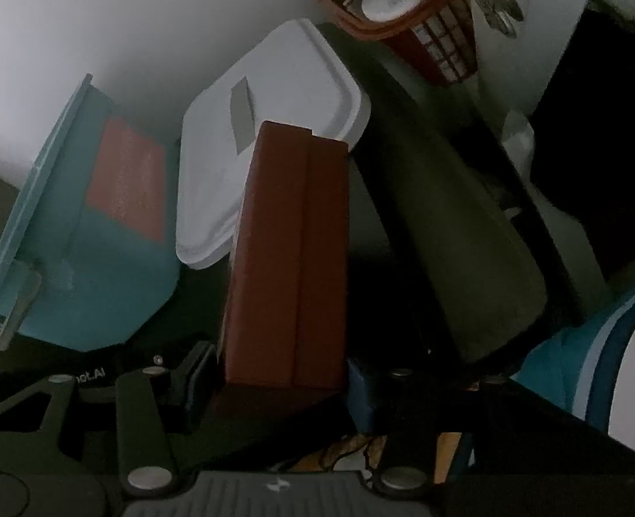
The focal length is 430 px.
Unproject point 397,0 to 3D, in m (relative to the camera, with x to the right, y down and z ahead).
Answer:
(0.055, -0.163, 0.236)

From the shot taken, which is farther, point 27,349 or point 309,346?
point 27,349

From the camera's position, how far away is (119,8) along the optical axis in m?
0.421

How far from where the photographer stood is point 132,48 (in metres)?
0.466

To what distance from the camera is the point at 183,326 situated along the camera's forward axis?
329 mm

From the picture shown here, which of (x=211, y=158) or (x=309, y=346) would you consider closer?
(x=309, y=346)

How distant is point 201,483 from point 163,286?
0.311 m

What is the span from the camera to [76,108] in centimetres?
34.6

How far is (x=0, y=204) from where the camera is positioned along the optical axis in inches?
19.45

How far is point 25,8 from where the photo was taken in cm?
37.7

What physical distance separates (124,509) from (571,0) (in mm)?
196

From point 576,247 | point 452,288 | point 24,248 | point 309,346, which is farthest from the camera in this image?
point 576,247

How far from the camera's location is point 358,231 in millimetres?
251

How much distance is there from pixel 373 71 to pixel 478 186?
0.583 feet

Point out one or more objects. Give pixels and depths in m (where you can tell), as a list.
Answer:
- brown box (290, 257): 0.131 m
- dark desk (376, 244)

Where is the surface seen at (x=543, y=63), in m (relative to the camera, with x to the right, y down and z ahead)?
(0.126, -0.104, 0.194)

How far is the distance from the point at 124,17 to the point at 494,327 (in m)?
0.518

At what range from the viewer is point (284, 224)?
136 millimetres
